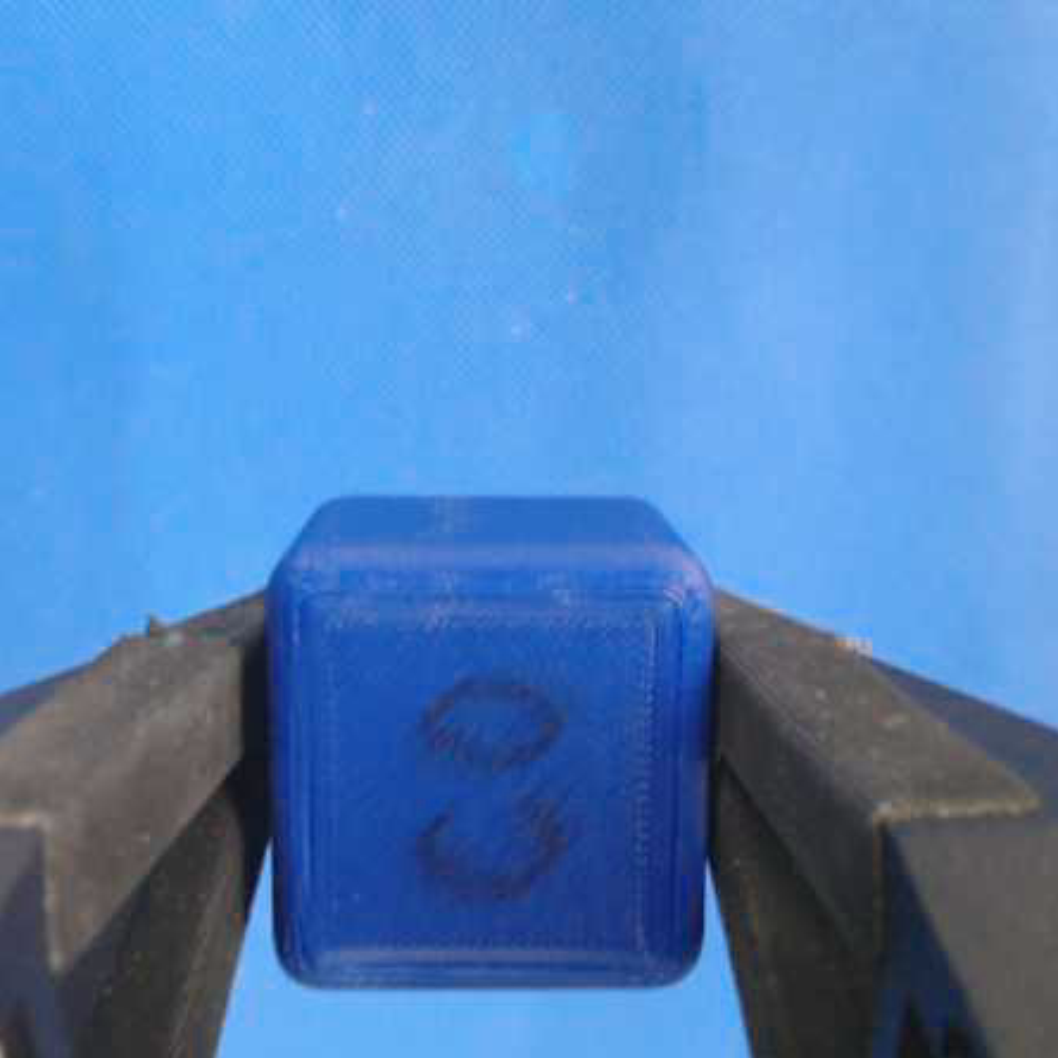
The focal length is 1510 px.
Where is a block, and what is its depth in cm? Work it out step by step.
Location: (488, 745)
Endpoints: (272, 742), (709, 742)
Apparent size = 709 - 272 = 437 px
Actual size ~ 3.7 cm
Depth = focal length * actual size / apparent size = 1510 * 3.7 / 437 = 12.8 cm
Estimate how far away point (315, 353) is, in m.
0.25
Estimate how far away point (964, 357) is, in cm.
25.6
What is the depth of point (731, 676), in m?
0.13
